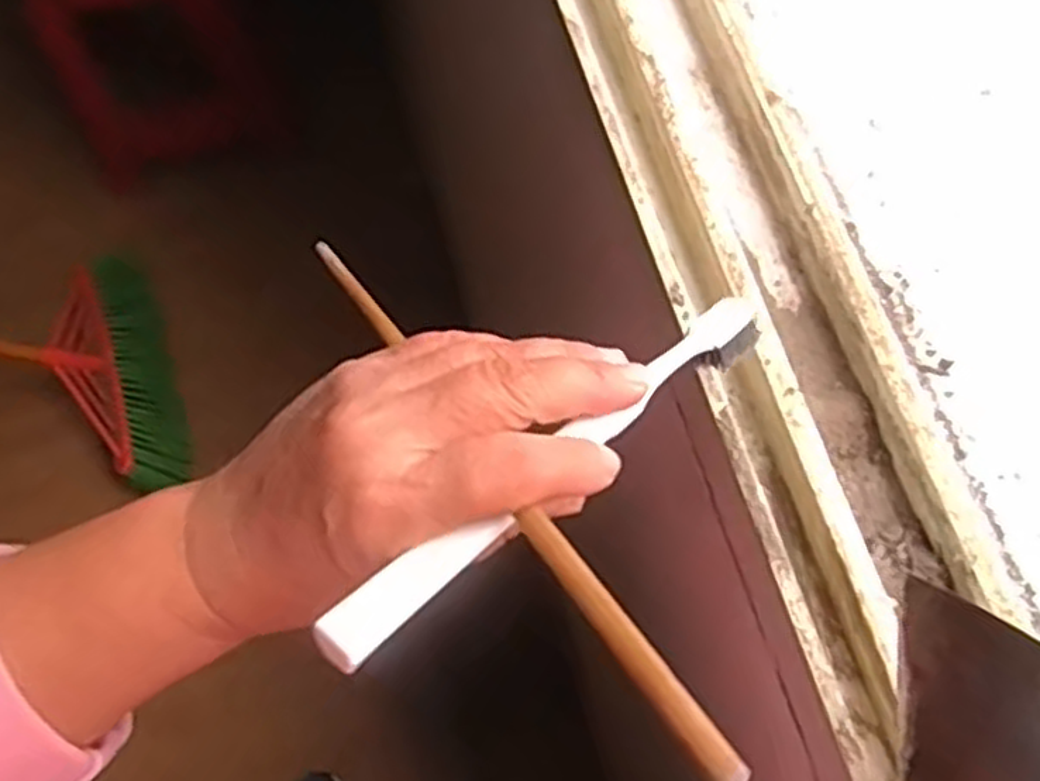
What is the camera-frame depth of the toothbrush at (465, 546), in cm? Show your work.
Edge pixels: (325, 654), (753, 307)
Actual size across the line of sight: about 16.6 cm
Size in pixels = sqrt((753 - 325)^2 + (654 - 307)^2) = 551 px
Focal length: about 920 px
Distance from the camera = focal length * actual size / size in pixels = 920 * 16.6 / 551 = 27.7 cm
